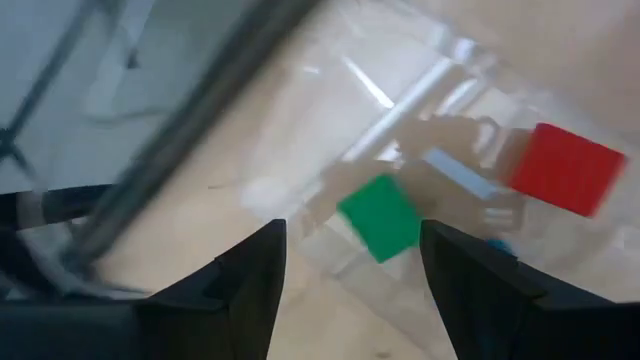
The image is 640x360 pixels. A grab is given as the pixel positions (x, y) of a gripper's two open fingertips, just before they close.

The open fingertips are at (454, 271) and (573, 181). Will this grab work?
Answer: No

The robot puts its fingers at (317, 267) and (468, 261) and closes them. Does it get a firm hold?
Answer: No

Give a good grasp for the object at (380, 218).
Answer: [[346, 238], [426, 184]]

